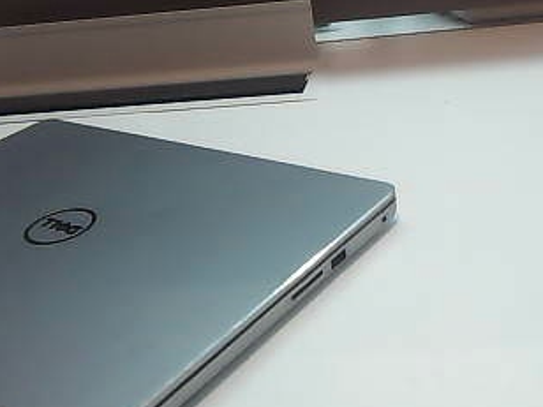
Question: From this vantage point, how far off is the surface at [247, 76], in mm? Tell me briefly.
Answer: Roughly 738mm from the viewpoint.

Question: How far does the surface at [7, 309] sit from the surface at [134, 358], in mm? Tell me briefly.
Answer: About 90mm apart.

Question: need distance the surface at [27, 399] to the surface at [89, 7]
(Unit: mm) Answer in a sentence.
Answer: I'd say 537mm.

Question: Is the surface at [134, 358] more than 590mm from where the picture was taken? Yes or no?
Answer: No

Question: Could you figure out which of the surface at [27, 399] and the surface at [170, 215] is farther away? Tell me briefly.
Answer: The surface at [170, 215], by depth.

